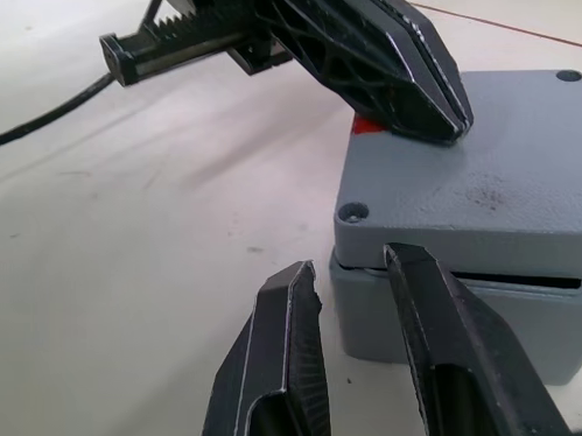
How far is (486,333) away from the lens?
69 mm

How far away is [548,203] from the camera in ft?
0.33

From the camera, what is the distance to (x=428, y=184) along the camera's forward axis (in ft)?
0.37

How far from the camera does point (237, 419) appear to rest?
63mm

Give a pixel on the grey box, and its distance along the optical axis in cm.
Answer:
(545,325), 10.5 cm

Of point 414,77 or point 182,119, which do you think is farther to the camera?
point 182,119

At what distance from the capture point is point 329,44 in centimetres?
12.5

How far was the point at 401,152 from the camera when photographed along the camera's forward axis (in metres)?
0.12

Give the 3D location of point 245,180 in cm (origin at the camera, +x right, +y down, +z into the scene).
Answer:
(-2.1, -1.7, 21.5)

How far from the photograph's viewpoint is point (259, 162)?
0.22 meters

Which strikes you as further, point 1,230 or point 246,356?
point 1,230

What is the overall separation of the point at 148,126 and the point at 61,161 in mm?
47

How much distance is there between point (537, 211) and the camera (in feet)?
0.32

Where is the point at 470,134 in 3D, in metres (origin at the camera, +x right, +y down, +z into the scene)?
(0.050, -0.023, 0.125)

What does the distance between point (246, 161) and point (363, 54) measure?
0.11 meters

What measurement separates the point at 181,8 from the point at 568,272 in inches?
5.86

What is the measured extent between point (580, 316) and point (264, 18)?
12.4 centimetres

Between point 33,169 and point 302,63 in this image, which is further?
point 33,169
